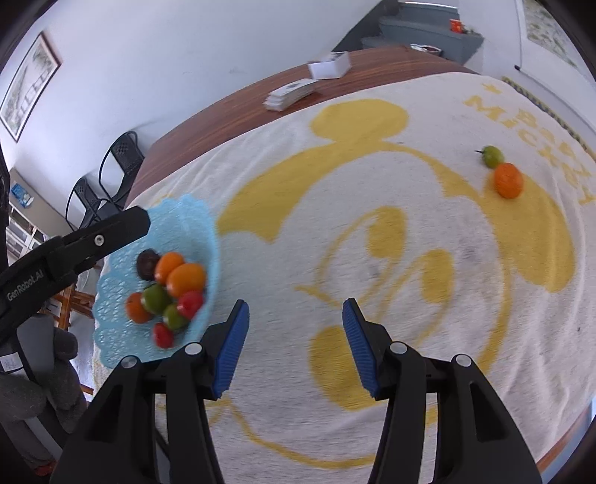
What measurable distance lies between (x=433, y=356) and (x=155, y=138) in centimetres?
227.0

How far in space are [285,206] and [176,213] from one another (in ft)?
0.441

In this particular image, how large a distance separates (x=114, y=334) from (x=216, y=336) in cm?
23.0

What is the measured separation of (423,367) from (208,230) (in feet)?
0.697

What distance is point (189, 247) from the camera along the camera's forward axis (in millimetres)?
257

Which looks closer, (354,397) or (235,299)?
(354,397)

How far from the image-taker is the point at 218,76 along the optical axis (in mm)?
1375

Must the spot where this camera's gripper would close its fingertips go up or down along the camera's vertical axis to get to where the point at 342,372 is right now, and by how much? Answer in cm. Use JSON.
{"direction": "down", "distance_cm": 5.6}

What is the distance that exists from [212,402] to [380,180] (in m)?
0.279

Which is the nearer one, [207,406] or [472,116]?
[207,406]

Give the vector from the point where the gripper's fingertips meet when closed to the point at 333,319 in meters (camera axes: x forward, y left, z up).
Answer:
(0.043, -0.028, -0.021)

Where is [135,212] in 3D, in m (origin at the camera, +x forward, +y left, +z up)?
(0.107, 0.092, 0.020)

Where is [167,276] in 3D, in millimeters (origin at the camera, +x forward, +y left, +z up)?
(220, 139, -33)

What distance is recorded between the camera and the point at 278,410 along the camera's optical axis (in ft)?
0.478

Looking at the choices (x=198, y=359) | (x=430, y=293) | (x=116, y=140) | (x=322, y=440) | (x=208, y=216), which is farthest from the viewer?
(x=116, y=140)

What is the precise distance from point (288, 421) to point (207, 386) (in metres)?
0.119

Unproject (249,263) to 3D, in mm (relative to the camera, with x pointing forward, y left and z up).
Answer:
(228, 47, -17)

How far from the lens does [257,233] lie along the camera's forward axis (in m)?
0.244

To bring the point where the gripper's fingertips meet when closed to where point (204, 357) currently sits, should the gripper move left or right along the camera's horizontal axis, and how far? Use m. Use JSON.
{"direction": "left", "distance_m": 0.035}

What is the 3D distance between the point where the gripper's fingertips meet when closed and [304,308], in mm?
59

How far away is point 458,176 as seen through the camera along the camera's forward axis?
7.82 inches

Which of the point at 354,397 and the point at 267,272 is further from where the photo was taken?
the point at 267,272

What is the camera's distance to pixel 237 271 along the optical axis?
0.745 ft

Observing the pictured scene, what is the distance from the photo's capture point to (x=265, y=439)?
0.133m

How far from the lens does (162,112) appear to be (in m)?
1.461

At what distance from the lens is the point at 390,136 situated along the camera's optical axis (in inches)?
10.28

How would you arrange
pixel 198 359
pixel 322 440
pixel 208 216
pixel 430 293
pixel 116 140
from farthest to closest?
pixel 116 140
pixel 208 216
pixel 430 293
pixel 322 440
pixel 198 359
